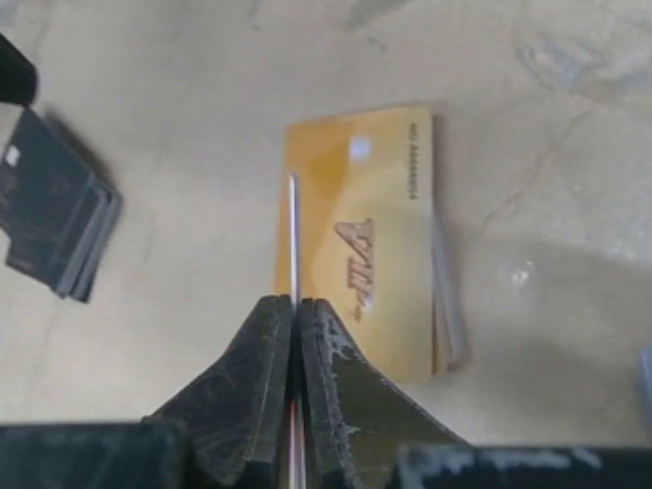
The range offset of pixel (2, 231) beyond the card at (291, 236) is 13.2 centimetres.
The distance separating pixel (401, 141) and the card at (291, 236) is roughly 5.3 centimetres.
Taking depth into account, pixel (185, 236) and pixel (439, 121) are 12.6 centimetres apart.
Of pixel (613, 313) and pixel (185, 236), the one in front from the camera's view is pixel (613, 313).
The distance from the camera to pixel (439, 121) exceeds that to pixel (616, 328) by 4.4 centimetres.
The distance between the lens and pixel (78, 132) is 39.4 centimetres.
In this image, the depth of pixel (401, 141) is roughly 25.1 centimetres.
